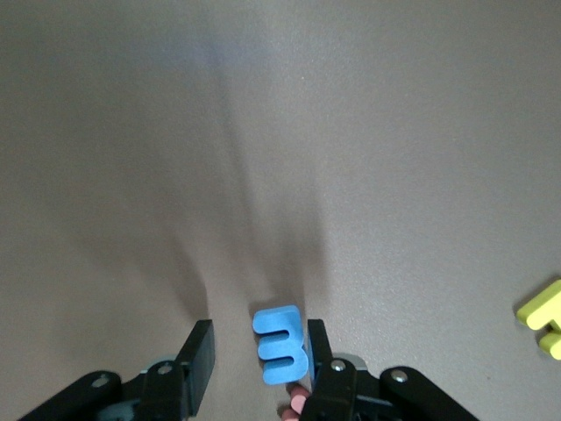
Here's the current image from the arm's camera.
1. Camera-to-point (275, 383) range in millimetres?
170
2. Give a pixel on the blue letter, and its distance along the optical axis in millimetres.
(282, 345), 169 mm
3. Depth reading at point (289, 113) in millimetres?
167
